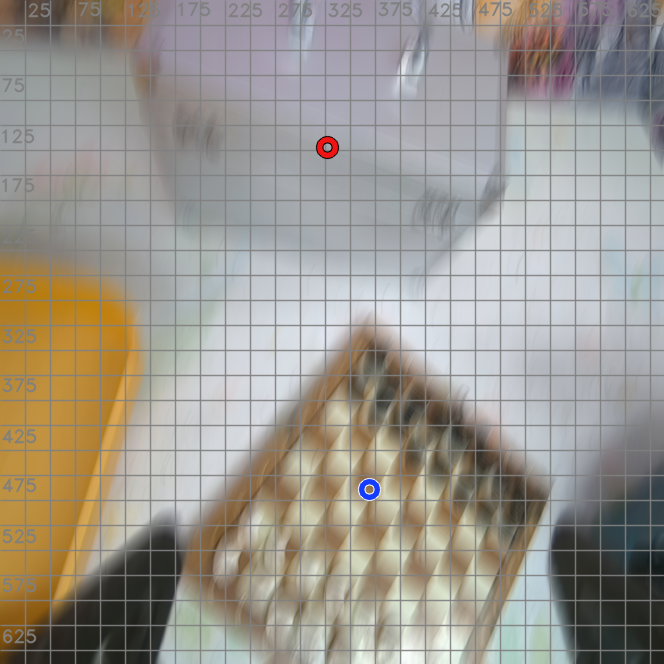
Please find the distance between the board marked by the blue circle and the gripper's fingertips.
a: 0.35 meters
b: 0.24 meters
b
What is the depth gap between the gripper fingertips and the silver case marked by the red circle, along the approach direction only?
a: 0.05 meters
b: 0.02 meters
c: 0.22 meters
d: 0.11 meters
c
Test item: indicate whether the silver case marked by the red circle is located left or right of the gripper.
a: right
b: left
b
